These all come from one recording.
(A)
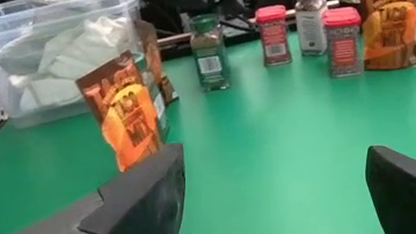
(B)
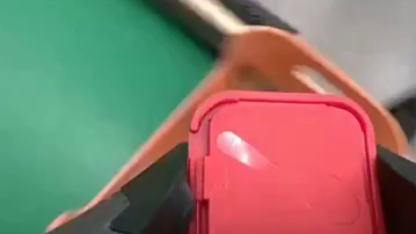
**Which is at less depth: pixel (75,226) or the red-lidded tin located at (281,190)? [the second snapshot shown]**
pixel (75,226)

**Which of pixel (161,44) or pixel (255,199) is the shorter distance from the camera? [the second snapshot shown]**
pixel (255,199)

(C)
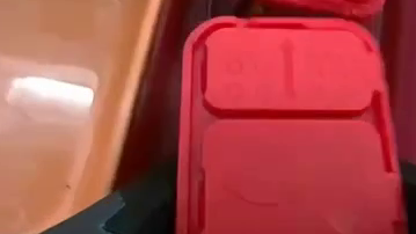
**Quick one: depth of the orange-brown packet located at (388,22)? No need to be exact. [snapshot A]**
about 467 millimetres

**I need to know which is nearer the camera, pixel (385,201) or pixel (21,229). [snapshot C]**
pixel (385,201)

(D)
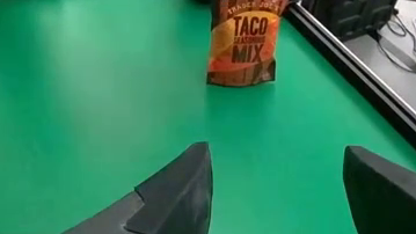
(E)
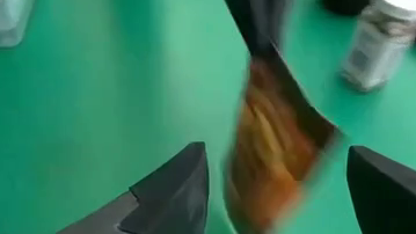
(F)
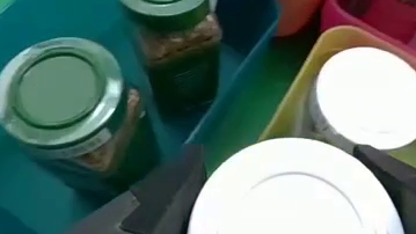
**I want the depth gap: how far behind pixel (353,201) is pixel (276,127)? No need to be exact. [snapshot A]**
about 124 millimetres

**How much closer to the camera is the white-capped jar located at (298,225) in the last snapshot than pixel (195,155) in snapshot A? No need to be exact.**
355 millimetres

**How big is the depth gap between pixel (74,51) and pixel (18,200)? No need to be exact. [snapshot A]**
about 119 millimetres

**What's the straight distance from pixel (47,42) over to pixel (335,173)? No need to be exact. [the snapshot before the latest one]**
about 319 millimetres

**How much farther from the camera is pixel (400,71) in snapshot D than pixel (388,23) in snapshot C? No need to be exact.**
1748 millimetres

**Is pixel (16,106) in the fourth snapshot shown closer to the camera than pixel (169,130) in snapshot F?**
no

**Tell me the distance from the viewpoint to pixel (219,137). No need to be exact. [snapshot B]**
about 96 millimetres

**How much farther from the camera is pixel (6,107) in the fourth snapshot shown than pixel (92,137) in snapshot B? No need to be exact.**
76 millimetres

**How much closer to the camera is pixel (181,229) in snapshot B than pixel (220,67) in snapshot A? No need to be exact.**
462 millimetres

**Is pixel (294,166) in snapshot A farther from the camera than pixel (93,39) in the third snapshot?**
yes

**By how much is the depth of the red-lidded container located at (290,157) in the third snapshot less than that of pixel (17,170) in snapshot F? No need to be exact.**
175 millimetres

